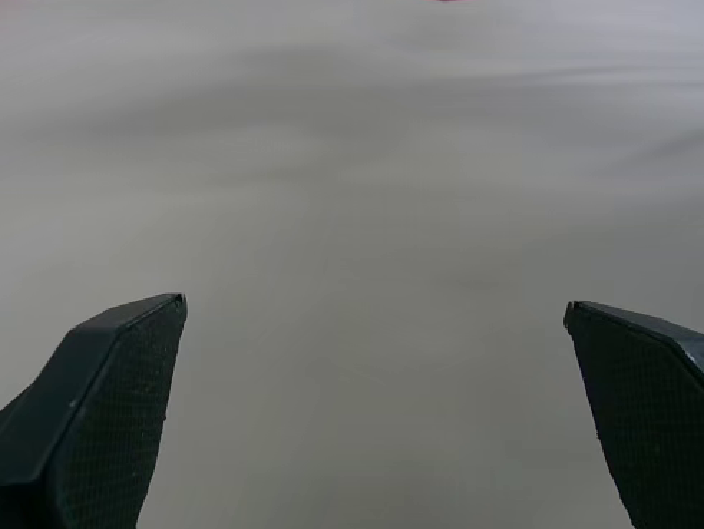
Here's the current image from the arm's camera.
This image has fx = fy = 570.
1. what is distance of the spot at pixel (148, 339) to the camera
3.2 inches.
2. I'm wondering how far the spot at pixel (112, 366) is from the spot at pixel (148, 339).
0.5 inches.
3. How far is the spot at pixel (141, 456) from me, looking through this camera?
3.0 inches.
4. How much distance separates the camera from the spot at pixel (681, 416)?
2.8 inches.
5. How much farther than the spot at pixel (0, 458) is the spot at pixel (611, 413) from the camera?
1.2 inches.
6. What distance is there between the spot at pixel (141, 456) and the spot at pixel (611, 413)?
2.8 inches.
